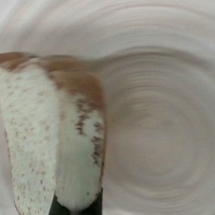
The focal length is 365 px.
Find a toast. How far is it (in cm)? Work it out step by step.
Pixel: (46, 133)
Edge pixels: (43, 57), (69, 208)
Size in the image = √((69 − 43)² + (208 − 57)²) = 153 px
Real size ≈ 6.3 cm
Depth = focal length × real size / size in the image = 365 × 6.3 / 153 = 15.0 cm
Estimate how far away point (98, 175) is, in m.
0.14
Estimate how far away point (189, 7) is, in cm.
21.5
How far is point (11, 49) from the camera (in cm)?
25.2
